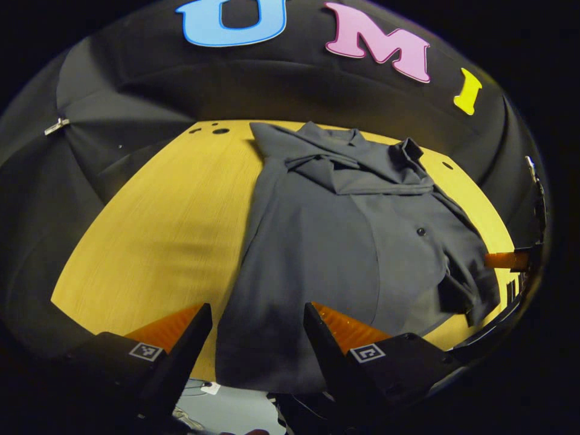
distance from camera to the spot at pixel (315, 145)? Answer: approx. 381 mm
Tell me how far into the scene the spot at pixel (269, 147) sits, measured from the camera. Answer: approx. 375 mm
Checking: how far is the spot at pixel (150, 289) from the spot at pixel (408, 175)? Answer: approx. 481 mm
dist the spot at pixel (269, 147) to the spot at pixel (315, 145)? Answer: approx. 95 mm
